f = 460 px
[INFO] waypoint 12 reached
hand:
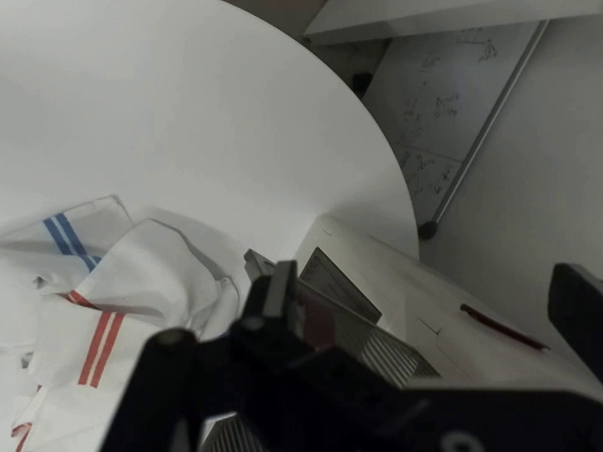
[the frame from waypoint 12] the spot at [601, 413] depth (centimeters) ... 8
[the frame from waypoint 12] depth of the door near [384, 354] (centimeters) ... 42
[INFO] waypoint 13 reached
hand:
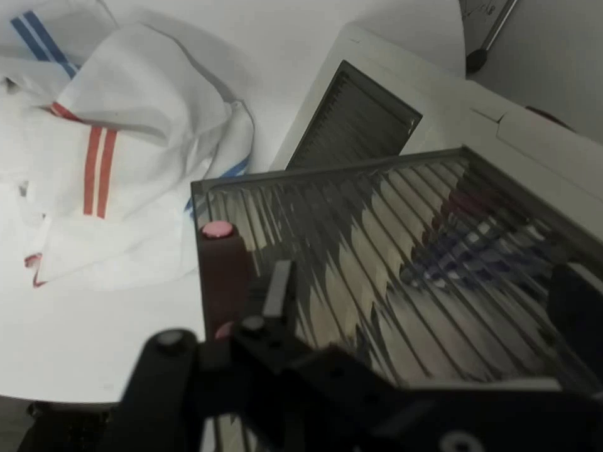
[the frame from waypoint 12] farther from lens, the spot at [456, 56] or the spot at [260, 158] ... spot at [456, 56]
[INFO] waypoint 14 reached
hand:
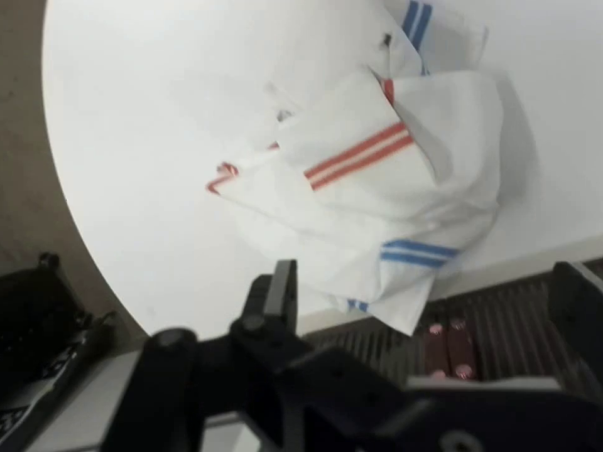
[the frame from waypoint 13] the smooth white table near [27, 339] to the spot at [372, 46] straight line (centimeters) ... 67
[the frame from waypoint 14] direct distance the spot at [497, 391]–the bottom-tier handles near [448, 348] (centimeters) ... 40
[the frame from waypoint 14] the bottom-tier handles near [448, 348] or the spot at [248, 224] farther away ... spot at [248, 224]
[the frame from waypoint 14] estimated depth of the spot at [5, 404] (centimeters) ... 185
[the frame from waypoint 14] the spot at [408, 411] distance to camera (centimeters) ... 8
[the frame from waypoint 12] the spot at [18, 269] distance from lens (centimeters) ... 54
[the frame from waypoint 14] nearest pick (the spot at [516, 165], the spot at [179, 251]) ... spot at [516, 165]
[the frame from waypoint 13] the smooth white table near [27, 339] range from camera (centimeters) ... 75
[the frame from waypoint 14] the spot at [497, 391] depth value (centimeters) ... 9
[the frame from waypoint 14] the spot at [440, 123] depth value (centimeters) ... 47
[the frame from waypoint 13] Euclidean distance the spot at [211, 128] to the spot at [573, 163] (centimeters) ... 39
